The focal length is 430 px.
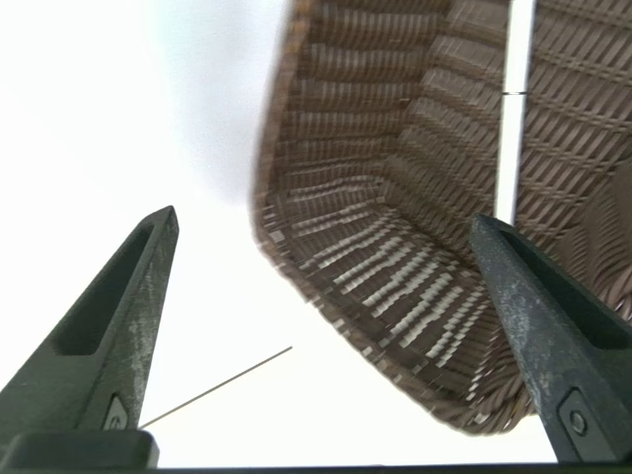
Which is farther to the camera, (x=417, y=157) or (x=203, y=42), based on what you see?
(x=417, y=157)

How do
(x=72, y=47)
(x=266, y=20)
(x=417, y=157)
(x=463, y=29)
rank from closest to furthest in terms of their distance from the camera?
(x=72, y=47)
(x=266, y=20)
(x=463, y=29)
(x=417, y=157)

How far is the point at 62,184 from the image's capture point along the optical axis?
0.698ft

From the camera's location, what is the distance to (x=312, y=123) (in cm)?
25.9

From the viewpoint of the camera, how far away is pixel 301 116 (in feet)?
0.828

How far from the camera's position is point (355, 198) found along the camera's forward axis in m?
0.322

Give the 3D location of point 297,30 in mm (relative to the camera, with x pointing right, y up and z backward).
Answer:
(-10, 107, -219)

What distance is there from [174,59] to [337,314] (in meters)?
0.167

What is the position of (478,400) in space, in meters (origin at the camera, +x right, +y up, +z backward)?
(0.078, -0.079, -0.208)

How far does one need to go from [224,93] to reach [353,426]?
0.371 m

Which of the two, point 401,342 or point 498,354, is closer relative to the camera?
point 498,354

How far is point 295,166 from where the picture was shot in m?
0.277

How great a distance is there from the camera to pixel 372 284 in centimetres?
27.8

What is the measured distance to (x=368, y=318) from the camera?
257 millimetres

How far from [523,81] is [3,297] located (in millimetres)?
313

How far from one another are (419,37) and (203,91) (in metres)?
0.134

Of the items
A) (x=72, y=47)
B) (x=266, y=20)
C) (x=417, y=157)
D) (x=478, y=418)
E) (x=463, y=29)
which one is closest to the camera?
(x=72, y=47)

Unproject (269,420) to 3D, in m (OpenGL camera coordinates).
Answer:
(-0.048, -0.189, -0.434)

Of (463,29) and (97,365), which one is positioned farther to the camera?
(463,29)

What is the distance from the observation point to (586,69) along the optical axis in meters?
0.216

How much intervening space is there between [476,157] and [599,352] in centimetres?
21.1

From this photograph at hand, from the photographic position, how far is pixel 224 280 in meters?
0.349

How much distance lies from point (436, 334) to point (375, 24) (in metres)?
0.180
